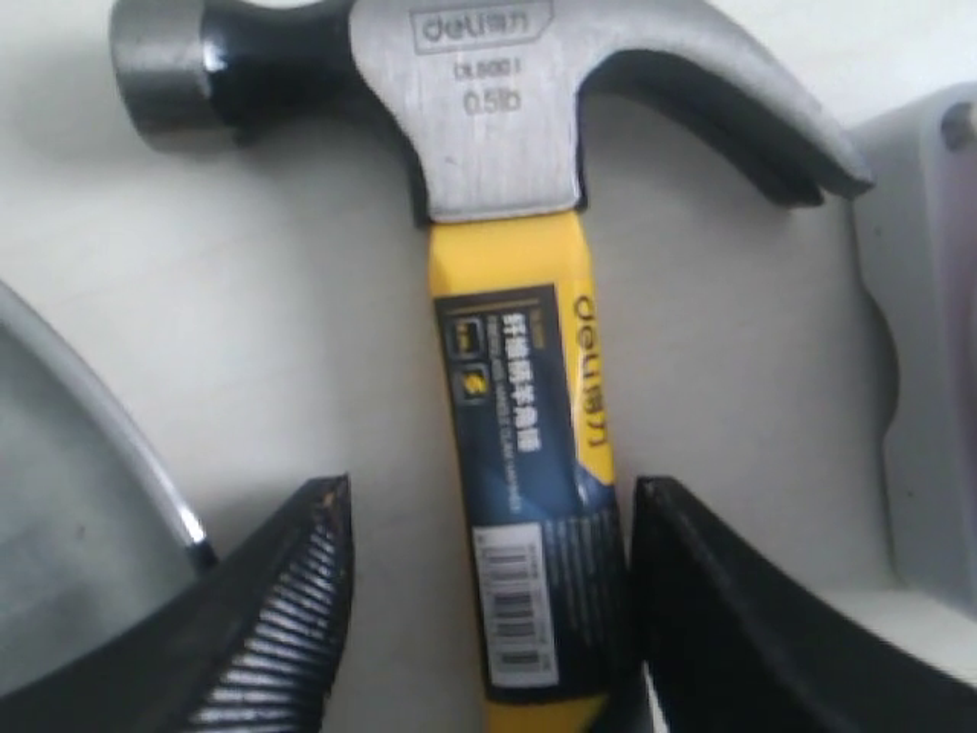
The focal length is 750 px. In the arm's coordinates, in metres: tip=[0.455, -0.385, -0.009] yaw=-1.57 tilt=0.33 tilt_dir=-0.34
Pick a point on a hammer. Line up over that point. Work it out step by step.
Hammer: at (480, 83)
Where the gripper would land: (495, 532)
Error right in the picture ≈ -0.005 m
Error up in the picture ≈ 0.067 m
Picture right, in the arm's axes = (cos(yaw), sin(yaw)) = (cos(-1.57), sin(-1.57)) = (0.001, -1.000)
Picture up, in the arm's axes = (-sin(yaw), cos(yaw)) = (1.000, 0.001)
Move = error right * picture right + error up * picture up = -0.005 * (0.001, -1.000) + 0.067 * (1.000, 0.001) = (0.067, 0.005) m
Goal = tip + move = (0.455, -0.385) + (0.067, 0.005) = (0.522, -0.380) m
Distance to move = sqrt(0.067^2 + 0.005^2) = 0.067 m
Lined up before the move (within 0.02 m)? 0.067 >= 0.02, so no
